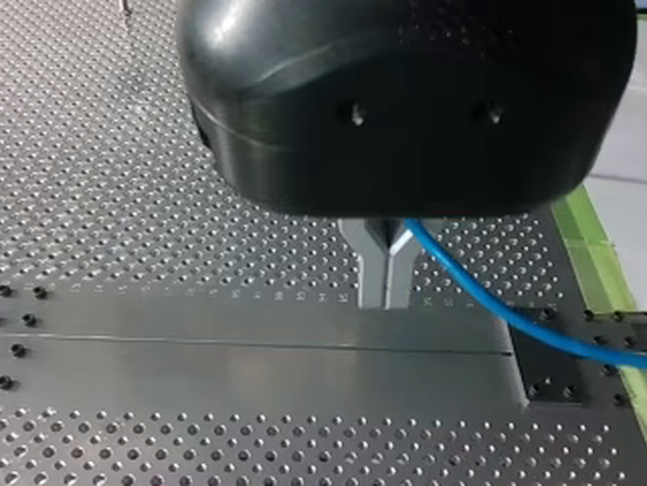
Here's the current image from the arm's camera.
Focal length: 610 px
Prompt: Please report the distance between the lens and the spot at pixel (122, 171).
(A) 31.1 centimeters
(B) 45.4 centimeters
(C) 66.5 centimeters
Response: (C)

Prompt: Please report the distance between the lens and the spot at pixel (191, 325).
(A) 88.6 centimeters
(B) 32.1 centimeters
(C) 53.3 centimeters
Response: (C)

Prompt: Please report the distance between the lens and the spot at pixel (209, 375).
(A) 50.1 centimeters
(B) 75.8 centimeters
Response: (A)

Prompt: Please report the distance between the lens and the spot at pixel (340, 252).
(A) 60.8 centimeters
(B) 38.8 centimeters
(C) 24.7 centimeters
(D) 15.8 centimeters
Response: (A)

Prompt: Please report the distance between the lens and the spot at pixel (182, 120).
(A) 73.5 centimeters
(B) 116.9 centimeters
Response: (A)

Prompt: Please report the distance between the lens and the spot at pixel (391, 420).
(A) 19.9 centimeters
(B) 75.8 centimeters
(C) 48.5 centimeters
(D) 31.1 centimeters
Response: (C)

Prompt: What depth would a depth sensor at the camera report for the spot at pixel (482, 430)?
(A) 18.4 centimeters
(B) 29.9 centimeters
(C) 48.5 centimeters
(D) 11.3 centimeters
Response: (C)

